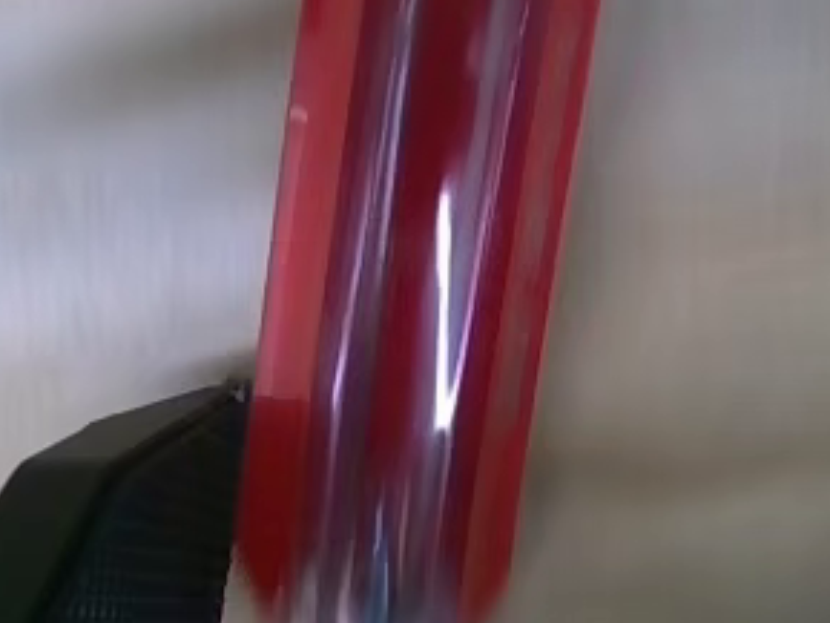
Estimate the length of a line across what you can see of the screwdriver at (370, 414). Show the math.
Actual size ≈ 2.3 cm
Edges: (254, 399), (527, 436)
Size in pixels = sqrt((527 - 254)^2 + (436 - 399)^2) = 275 px
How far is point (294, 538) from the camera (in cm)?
9.2
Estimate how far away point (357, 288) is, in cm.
8.8
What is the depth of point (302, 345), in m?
0.090
